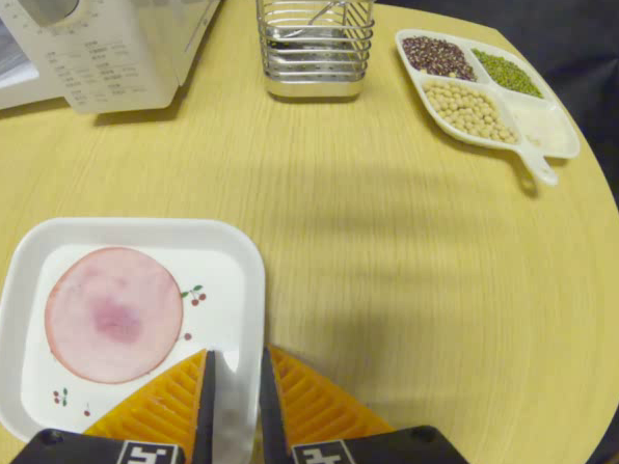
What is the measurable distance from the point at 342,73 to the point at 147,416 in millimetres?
235

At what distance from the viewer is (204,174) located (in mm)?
187

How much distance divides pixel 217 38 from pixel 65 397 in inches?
13.54

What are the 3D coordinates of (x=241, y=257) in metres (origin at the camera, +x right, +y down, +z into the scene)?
(-0.032, 0.014, 0.154)

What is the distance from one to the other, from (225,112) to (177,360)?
0.589 ft

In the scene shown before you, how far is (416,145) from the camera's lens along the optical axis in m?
0.207

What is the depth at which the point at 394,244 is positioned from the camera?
0.174 metres

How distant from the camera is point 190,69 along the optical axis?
0.237 meters

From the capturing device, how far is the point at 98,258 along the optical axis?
0.492 ft

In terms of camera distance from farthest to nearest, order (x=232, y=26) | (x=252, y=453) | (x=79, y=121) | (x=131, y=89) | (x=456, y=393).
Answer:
(x=232, y=26)
(x=79, y=121)
(x=131, y=89)
(x=456, y=393)
(x=252, y=453)

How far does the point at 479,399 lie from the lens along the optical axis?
0.451 ft

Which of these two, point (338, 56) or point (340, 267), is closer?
point (340, 267)

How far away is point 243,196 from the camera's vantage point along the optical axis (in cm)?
18.2

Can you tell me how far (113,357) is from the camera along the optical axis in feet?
0.418

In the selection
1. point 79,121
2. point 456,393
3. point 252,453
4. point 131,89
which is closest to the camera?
point 252,453

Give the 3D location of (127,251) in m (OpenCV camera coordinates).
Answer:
(-0.093, 0.012, 0.154)

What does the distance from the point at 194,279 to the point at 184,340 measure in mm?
34

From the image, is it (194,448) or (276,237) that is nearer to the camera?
(194,448)

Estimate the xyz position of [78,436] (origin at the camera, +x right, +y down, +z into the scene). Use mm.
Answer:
(-53, 61, 54)

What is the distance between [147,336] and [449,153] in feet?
0.708

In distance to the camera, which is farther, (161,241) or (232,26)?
(232,26)

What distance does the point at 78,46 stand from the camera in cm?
12.8

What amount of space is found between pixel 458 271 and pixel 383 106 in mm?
137
